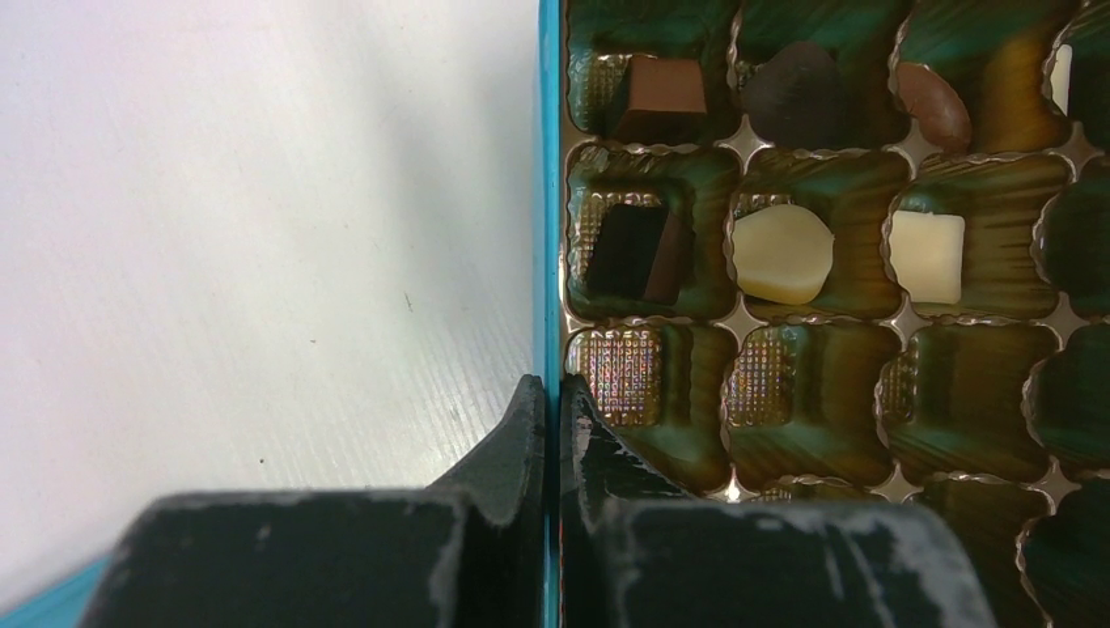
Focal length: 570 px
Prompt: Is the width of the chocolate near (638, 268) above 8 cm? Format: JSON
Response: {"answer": false}

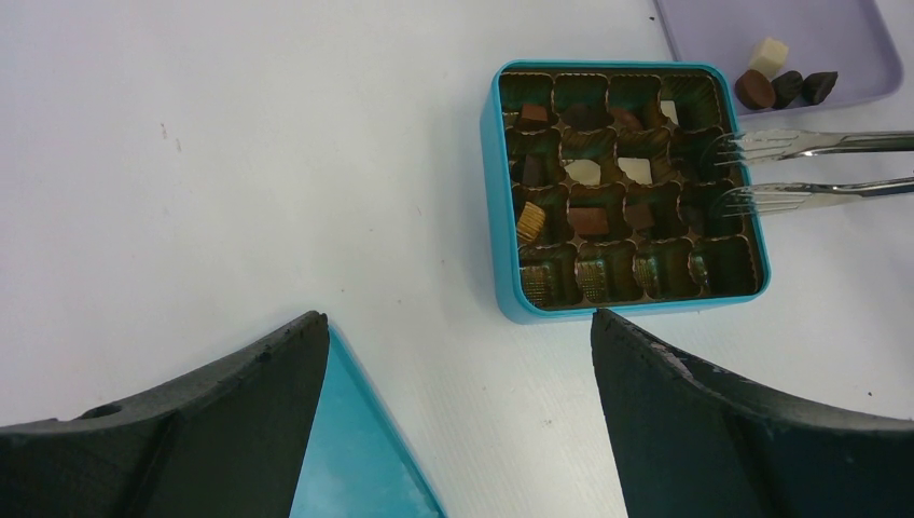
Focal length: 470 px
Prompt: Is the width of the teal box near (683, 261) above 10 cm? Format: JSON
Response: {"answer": true}

